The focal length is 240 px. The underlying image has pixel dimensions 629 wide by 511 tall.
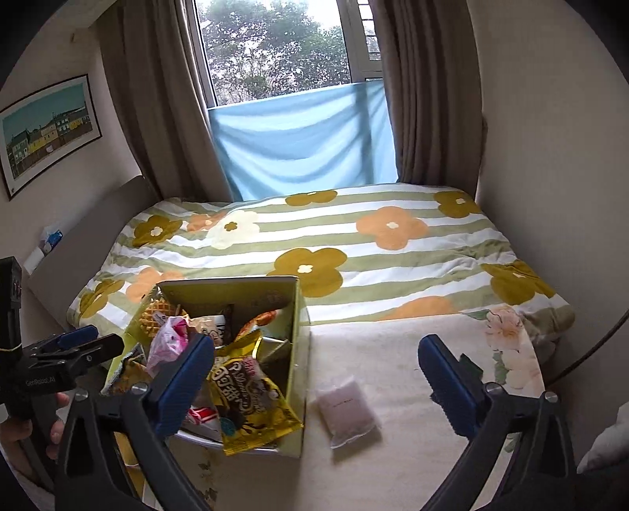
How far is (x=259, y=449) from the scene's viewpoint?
7.44 inches

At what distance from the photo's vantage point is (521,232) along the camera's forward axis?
2.599 ft

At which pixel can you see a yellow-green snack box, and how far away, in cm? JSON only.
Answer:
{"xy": [295, 377], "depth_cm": 26.6}

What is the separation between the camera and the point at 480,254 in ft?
2.427

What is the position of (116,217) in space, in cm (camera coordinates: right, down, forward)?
(-117.1, -30.7, 104.3)

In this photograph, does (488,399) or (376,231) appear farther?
(376,231)

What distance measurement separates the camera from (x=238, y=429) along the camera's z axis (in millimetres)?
197

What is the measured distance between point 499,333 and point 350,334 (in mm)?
294

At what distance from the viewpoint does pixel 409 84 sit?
0.878 m

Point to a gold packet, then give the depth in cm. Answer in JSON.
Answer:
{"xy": [251, 400], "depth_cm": 20.9}

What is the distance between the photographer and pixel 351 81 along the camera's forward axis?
107.2cm

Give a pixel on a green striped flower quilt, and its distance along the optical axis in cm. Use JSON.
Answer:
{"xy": [354, 251], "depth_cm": 87.7}

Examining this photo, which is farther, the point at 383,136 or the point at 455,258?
the point at 383,136

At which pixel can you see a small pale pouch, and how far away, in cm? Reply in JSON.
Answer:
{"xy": [346, 408], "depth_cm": 29.1}

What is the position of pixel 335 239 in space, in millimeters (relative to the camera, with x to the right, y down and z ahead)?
(79, -114, 940)

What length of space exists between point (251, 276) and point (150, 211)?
36.60 inches

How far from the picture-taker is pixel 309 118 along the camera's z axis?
48.26 inches

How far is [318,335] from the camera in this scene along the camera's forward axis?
430 millimetres

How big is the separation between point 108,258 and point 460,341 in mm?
1493

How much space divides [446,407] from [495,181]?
1.342 meters

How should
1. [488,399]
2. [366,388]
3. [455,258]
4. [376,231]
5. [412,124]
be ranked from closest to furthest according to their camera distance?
[488,399] → [366,388] → [455,258] → [376,231] → [412,124]
